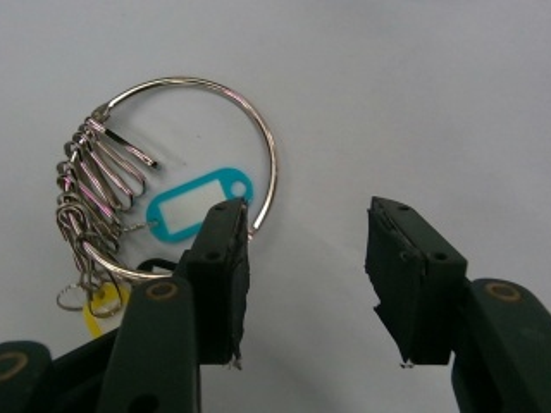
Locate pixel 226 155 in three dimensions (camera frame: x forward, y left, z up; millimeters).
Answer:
(166, 22, 22)

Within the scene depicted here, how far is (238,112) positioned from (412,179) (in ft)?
0.267

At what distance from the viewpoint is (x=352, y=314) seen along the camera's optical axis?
0.161 metres

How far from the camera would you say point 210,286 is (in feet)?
0.246

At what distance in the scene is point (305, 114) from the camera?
165mm

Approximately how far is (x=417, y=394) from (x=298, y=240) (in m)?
0.083

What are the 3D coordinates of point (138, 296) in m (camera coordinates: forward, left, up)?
(0.070, 0.026, -0.017)

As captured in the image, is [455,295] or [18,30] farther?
[18,30]

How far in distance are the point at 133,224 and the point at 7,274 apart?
65 mm

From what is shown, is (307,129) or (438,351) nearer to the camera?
(438,351)

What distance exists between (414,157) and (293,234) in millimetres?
62

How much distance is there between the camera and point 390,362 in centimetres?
15.9

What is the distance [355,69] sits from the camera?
0.539 feet

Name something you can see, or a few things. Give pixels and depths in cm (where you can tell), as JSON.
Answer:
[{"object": "key ring", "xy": [257, 140]}, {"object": "teal tag", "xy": [191, 207], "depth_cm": 16.4}]

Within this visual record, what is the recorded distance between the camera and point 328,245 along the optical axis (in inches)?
6.38

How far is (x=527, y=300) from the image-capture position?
6.4 centimetres

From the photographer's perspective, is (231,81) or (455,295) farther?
(231,81)

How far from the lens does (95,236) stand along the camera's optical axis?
156 millimetres
